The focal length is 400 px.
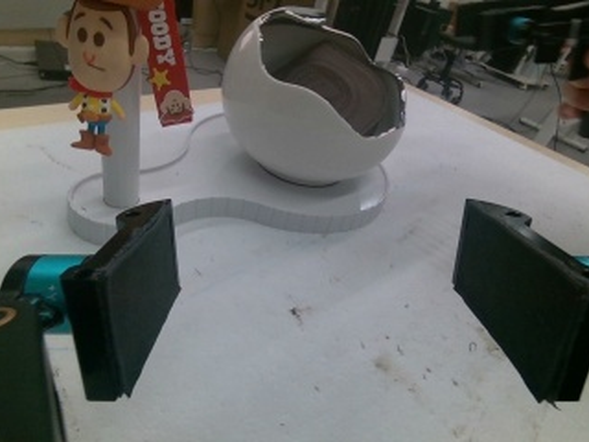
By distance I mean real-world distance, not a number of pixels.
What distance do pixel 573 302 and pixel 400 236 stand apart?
234 mm

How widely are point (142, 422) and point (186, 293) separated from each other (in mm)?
69

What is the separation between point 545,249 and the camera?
7.9cm

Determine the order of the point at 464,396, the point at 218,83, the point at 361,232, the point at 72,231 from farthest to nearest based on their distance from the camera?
1. the point at 218,83
2. the point at 361,232
3. the point at 72,231
4. the point at 464,396

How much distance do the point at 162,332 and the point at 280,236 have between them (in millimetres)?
105

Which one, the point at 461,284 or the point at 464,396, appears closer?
the point at 461,284

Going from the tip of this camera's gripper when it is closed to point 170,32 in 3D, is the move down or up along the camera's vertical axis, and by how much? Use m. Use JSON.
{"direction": "up", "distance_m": 0.095}

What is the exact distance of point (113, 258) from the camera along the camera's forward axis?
7.2cm

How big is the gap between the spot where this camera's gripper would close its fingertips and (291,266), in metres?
0.134

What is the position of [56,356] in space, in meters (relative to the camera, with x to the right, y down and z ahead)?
(-0.100, 0.057, 0.164)

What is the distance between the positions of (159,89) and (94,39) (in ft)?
0.148

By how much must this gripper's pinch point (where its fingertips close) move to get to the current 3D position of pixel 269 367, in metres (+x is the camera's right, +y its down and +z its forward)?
(-0.018, 0.061, 0.072)

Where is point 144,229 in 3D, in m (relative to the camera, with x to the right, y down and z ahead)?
(-0.032, 0.002, 0.084)

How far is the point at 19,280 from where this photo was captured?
0.246 feet

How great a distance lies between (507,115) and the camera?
317.2 centimetres

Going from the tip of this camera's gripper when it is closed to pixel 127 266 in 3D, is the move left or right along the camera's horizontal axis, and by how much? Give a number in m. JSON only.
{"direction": "left", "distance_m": 0.037}

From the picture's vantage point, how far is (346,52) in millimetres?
320

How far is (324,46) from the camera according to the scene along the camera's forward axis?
1.042 feet

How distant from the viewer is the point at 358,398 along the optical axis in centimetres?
18.4

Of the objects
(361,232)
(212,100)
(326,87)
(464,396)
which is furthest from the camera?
(212,100)

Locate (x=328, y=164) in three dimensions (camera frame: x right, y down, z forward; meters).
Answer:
(0.022, -0.037, 0.266)

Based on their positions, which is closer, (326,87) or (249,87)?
(249,87)

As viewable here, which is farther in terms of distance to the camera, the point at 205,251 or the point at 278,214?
the point at 278,214

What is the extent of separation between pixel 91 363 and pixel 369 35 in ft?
4.804

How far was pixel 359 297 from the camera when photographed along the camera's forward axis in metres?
0.238

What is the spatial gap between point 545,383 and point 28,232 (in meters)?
0.239

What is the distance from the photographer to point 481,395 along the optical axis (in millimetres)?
204
